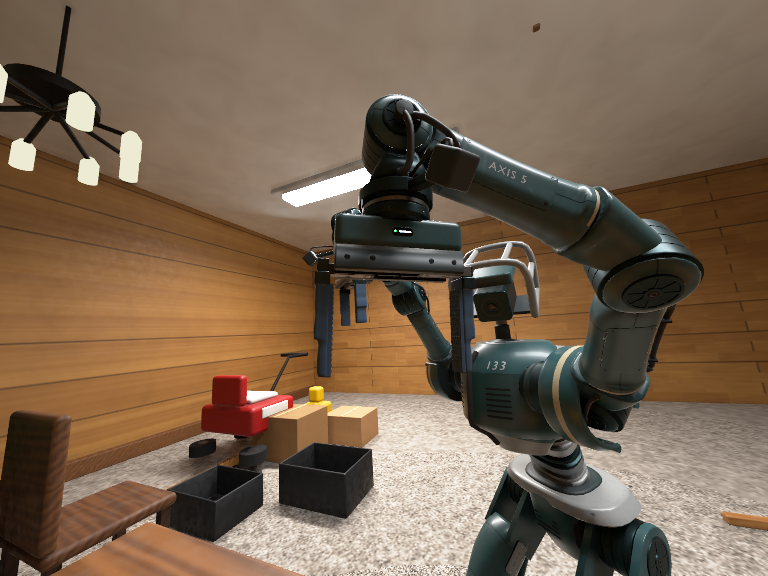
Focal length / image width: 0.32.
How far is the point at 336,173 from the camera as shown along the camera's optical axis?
3343mm

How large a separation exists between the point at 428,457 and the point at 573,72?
11.745ft

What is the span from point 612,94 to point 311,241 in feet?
16.367

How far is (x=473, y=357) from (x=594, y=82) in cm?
303.3

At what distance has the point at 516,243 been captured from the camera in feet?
2.457

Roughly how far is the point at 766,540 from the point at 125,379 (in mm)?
5231

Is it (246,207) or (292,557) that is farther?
(246,207)

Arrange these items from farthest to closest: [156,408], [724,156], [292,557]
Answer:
[724,156] > [156,408] > [292,557]

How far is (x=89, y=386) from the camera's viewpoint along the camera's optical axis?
286.8 cm

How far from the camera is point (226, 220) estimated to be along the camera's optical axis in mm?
4590

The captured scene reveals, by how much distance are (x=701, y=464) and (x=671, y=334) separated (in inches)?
95.34

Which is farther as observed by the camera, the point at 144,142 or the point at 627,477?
the point at 144,142

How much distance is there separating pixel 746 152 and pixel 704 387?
10.255 feet

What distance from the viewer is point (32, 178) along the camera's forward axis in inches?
105.60

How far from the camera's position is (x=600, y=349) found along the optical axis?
0.384m

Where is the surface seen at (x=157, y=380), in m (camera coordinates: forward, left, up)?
(3.426, 2.820, -1.152)

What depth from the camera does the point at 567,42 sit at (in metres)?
2.021

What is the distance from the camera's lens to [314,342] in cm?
628.0

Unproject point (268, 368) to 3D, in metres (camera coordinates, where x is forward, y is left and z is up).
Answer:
(5.022, 2.108, -1.469)

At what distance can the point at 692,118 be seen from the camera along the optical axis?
289.0 centimetres

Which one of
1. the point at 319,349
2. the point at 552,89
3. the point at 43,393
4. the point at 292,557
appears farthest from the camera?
the point at 43,393

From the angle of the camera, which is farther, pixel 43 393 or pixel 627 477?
pixel 43 393

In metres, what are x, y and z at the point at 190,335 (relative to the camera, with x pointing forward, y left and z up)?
(3.849, 2.707, -0.664)
